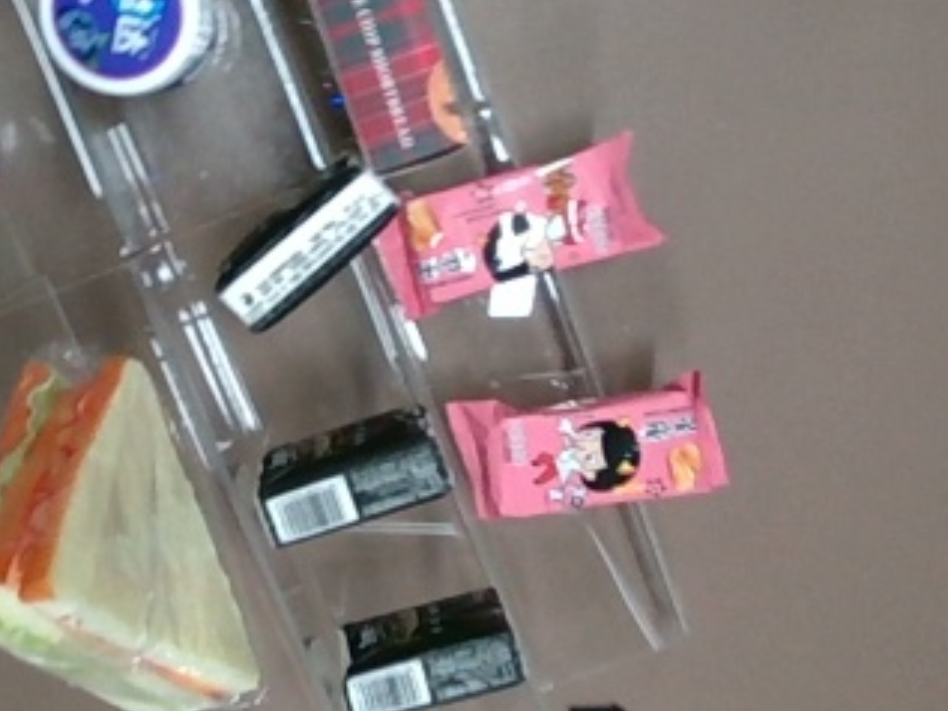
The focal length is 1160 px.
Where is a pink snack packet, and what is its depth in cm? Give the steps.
Position in the image: (647, 443)
Endpoints: (581, 401), (594, 505)
Apparent size = sqrt((594 - 581)**2 + (505 - 401)**2) = 105 px
Physical size ~ 4.9 cm
Distance from the camera = focal length * physical size / apparent size = 1160 * 4.9 / 105 = 54.1 cm
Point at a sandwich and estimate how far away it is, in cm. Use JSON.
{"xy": [91, 575], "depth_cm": 34.6}
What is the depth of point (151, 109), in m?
0.511
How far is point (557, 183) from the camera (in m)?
0.502
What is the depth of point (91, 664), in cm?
37.8
